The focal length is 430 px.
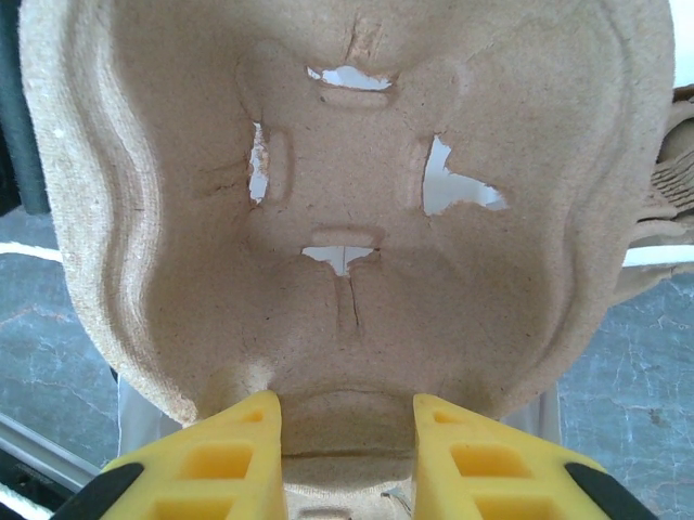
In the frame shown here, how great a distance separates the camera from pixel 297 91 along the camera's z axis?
0.10 metres

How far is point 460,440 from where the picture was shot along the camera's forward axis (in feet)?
0.23

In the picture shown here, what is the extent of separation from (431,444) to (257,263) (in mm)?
63

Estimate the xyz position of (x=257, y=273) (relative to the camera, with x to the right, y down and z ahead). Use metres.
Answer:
(-0.024, 0.004, 0.109)

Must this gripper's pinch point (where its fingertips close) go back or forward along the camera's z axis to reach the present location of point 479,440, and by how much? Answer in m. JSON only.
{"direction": "back", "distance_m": 0.023}

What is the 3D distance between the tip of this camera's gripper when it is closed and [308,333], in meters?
0.02

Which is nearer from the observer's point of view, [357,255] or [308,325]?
[308,325]

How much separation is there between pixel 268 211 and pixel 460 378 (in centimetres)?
6.3

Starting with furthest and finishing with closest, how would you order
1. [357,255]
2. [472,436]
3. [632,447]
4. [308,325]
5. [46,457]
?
[46,457] > [632,447] > [357,255] > [308,325] > [472,436]

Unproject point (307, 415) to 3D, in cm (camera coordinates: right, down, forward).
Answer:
(-0.9, 3.4, 9.0)

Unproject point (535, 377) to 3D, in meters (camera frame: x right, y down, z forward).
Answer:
(0.039, 0.026, 0.090)

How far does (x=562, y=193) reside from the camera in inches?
3.22

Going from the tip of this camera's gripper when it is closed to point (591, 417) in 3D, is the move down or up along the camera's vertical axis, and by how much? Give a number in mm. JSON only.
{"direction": "down", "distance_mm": 90}

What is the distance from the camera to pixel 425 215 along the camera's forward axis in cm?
11.9

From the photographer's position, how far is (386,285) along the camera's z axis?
0.11 meters

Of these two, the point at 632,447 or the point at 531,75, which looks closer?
the point at 531,75

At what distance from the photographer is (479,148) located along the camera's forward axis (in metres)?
0.10

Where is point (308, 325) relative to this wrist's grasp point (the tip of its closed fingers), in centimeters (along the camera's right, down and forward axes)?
(-1.0, -1.9, 0.7)

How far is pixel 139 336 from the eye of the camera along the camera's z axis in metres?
0.08

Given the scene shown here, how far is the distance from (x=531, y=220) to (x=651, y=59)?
0.110 ft

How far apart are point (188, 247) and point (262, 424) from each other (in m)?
0.04

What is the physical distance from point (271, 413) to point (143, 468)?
24 millimetres

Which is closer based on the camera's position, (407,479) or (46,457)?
(407,479)

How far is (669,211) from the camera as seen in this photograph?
9.37 inches

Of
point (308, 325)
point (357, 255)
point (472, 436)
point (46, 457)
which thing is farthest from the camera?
point (46, 457)

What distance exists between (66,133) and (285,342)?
58 mm

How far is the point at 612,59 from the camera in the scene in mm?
70
